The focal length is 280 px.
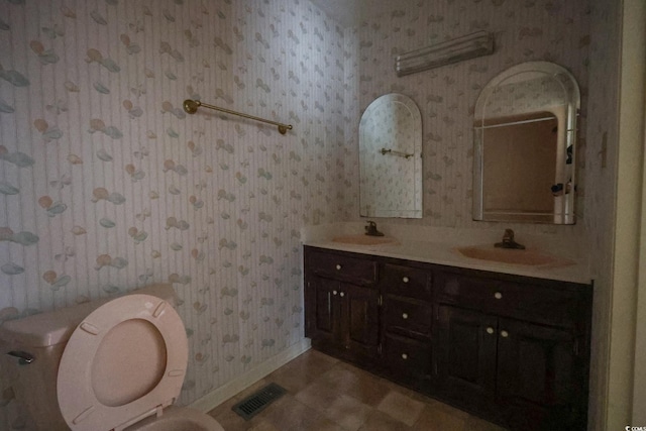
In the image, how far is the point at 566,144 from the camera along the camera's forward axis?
1.57 metres

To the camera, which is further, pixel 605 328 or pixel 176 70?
pixel 176 70

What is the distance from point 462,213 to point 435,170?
0.36 m

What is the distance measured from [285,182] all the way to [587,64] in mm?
1836

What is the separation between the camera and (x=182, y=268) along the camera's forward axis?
1.43 metres

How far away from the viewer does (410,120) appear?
6.88 ft

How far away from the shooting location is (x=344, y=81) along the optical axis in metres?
2.43

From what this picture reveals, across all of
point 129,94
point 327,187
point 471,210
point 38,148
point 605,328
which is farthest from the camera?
point 327,187

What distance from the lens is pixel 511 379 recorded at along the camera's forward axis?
4.38 feet

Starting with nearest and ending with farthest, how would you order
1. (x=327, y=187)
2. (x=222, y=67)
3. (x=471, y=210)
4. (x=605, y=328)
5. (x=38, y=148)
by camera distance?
1. (x=605, y=328)
2. (x=38, y=148)
3. (x=222, y=67)
4. (x=471, y=210)
5. (x=327, y=187)

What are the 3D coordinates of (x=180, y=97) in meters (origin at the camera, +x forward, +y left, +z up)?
(1.39, 0.71, 0.59)

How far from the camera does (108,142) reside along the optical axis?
1.17 meters

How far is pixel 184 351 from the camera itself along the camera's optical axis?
107cm

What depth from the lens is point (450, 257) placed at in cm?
154

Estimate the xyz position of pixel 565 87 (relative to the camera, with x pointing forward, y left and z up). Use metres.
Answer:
(1.56, -1.36, 0.72)

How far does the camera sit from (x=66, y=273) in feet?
3.53

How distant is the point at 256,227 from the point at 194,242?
41 centimetres

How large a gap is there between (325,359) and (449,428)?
0.88m

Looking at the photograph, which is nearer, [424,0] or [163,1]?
[163,1]

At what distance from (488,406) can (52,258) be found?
6.71ft

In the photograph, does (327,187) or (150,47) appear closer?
(150,47)

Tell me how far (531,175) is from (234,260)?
186 cm

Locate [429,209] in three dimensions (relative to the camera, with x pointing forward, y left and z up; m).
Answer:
(2.05, -0.78, 0.04)
